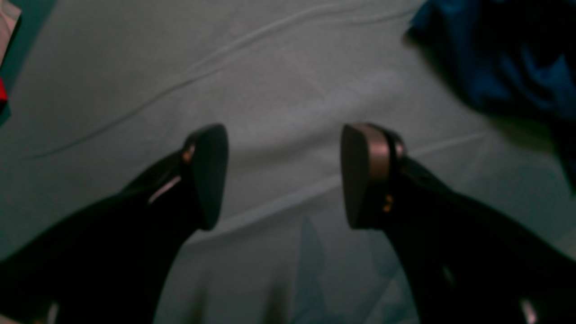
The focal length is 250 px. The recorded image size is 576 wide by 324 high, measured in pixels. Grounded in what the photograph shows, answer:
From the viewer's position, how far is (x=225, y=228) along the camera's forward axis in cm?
22.3

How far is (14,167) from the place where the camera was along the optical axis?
0.735 feet

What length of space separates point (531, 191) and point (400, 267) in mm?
135

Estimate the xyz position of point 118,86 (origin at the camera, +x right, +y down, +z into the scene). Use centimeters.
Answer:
(-15.9, -7.1, 22.1)

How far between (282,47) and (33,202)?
27.3 centimetres

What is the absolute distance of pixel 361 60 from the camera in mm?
216

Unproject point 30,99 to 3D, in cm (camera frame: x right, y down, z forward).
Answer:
(-24.4, -6.1, 22.2)

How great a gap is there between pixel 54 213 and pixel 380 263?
30.6 cm

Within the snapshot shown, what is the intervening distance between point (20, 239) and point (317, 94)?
0.310 meters

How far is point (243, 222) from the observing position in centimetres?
22.3

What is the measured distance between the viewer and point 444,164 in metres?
0.217

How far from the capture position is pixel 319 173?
220 millimetres

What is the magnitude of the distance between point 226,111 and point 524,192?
10.89 inches

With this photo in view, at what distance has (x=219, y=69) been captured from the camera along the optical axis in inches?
8.61

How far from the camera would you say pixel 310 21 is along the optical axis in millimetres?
216

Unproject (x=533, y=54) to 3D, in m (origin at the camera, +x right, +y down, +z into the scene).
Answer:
(0.203, -0.093, 0.202)

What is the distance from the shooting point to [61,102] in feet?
0.729

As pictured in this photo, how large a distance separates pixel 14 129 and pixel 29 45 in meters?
0.080
